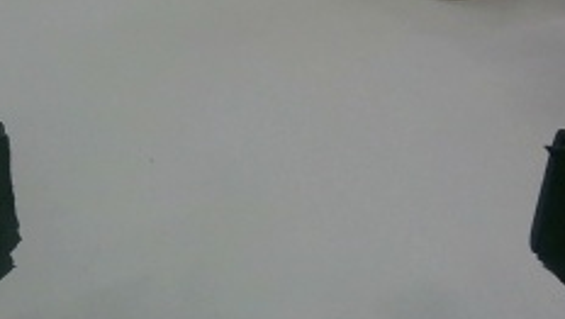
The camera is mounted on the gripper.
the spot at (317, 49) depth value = 0.31 m
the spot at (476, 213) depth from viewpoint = 0.22 m
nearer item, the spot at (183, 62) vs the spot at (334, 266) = The spot at (334, 266)
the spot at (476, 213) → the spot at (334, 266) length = 0.07 m
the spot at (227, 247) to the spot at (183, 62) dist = 0.13 m
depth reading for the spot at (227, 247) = 0.20 m
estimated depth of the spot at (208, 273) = 0.19 m
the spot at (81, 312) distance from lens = 0.17 m
